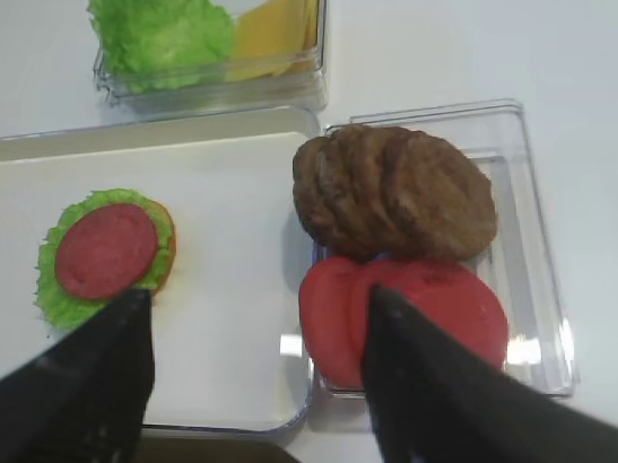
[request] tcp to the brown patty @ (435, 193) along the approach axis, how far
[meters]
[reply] about 0.227 meters
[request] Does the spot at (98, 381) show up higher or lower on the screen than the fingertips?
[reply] lower
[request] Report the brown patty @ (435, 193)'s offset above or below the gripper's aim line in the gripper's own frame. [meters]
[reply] down: 0.048 meters
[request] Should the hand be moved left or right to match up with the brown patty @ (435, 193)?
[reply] right
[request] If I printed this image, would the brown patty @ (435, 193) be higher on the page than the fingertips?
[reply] yes
